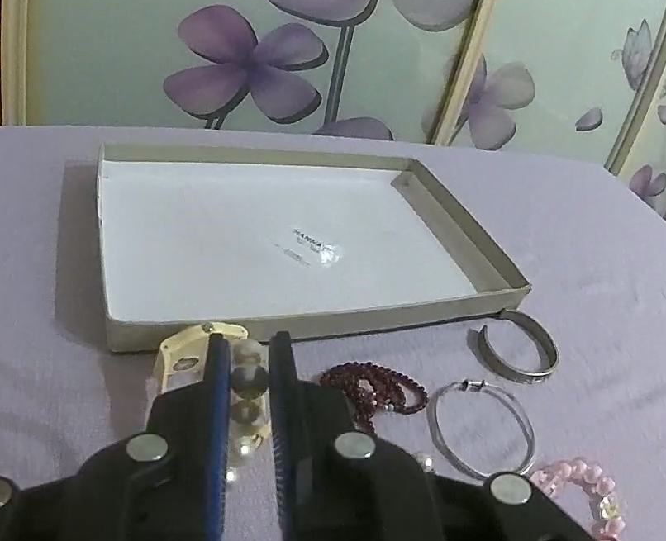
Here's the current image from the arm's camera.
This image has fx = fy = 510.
For the spot at (373, 50) versus the spot at (564, 116), the deeper object is the spot at (564, 116).
The estimated depth of the spot at (64, 416) from the camera is 0.210 m.
The actual distance between the spot at (373, 50) and the spot at (589, 22) is close to 0.636 m.
